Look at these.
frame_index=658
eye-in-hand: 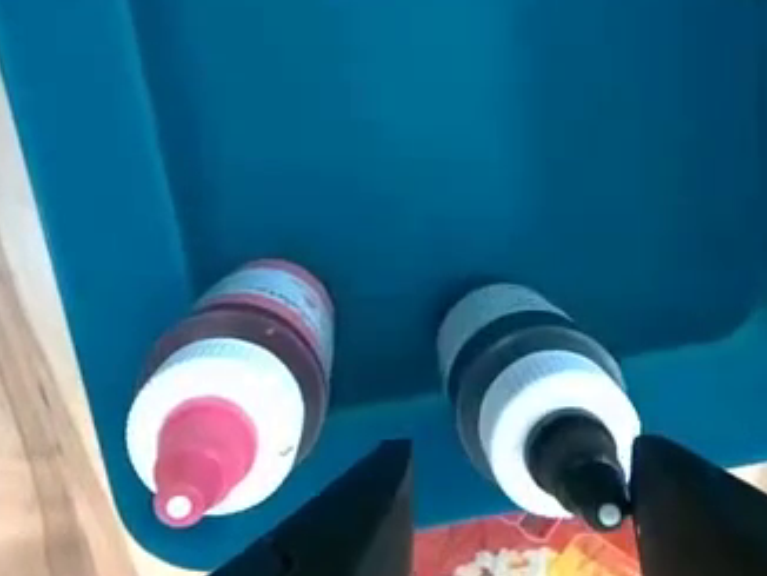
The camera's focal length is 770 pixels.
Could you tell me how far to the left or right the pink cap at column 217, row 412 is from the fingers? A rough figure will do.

Left: 5 cm

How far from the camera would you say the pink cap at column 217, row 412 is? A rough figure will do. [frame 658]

13 cm

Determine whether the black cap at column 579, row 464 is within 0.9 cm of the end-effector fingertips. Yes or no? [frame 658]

No

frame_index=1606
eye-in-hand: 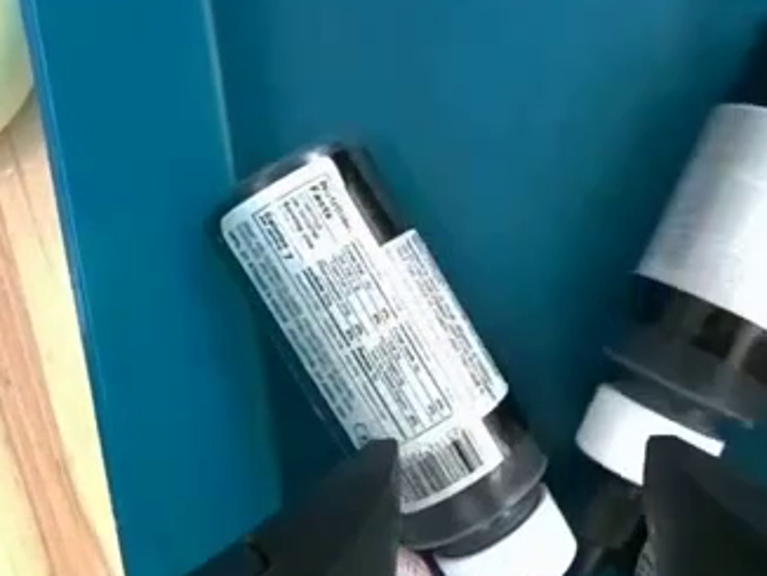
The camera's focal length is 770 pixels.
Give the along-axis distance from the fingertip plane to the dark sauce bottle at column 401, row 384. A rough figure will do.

4 cm

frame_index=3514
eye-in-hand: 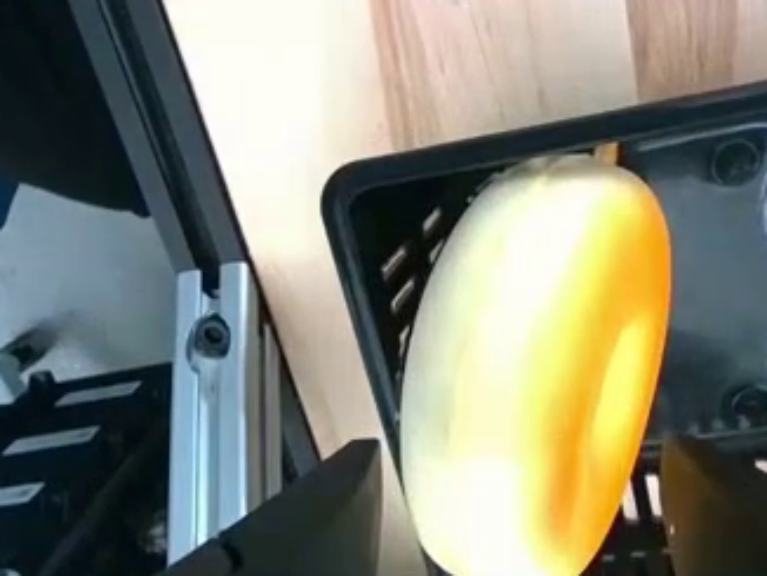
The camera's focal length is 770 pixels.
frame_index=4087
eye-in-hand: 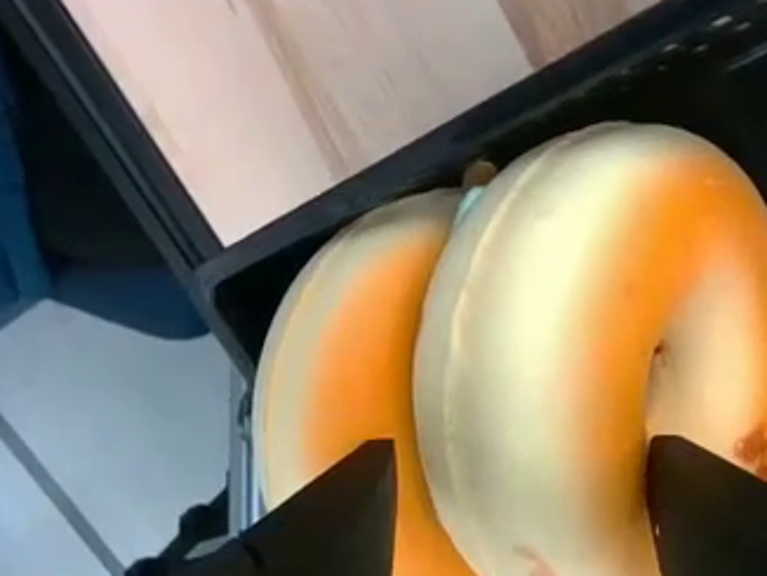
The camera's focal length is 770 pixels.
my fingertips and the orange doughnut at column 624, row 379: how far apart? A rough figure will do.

2 cm

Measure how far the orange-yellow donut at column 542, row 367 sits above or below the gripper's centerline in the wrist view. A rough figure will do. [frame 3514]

Up: 1 cm

